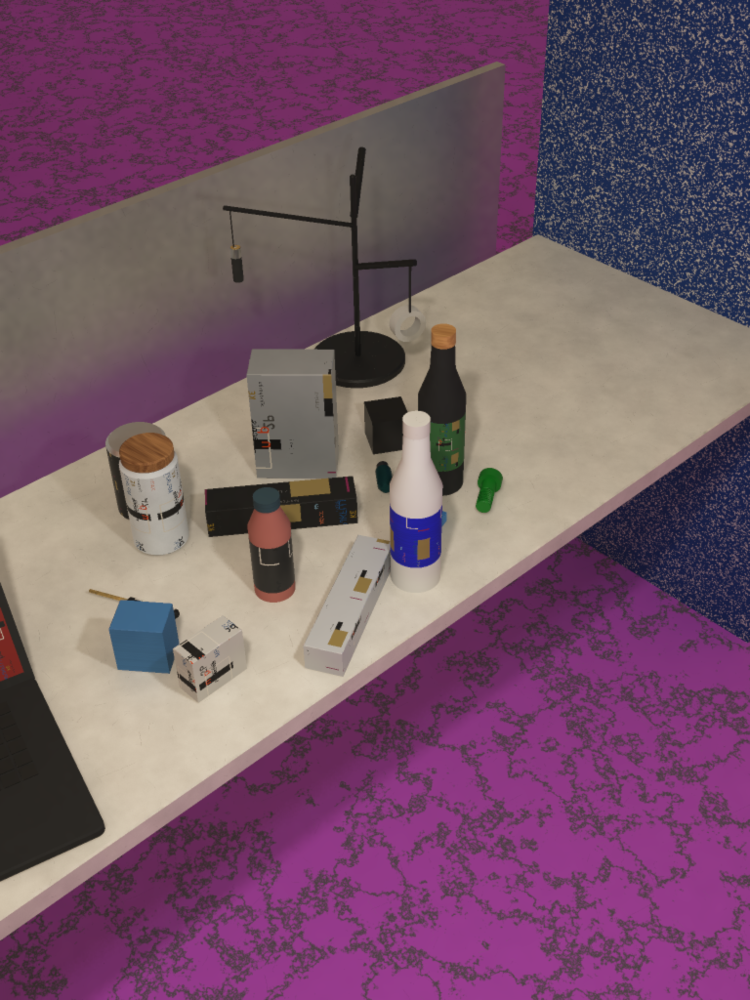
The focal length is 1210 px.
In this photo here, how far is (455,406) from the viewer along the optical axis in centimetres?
148.2

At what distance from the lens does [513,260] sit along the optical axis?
6.719 feet

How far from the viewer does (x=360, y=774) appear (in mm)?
1973

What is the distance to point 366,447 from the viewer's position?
5.410 ft

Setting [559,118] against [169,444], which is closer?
[169,444]

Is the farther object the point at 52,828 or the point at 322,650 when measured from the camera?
the point at 322,650

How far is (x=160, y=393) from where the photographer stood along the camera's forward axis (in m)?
1.839

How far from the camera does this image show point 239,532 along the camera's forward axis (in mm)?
1512

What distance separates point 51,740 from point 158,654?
14.4cm

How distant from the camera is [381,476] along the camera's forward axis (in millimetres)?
1568

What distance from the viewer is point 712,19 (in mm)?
1681

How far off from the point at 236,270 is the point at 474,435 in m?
0.392

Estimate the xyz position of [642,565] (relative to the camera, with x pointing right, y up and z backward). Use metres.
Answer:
(0.509, -0.126, -2.305)

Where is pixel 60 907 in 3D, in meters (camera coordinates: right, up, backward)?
(-0.467, -0.605, -1.795)

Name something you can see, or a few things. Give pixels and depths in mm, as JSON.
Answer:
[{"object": "box", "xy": [210, 658], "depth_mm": 1282}]

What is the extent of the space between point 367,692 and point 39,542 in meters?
0.777

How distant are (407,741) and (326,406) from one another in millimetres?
732

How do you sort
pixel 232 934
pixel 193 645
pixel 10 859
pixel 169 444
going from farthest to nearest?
pixel 232 934 > pixel 169 444 > pixel 193 645 > pixel 10 859
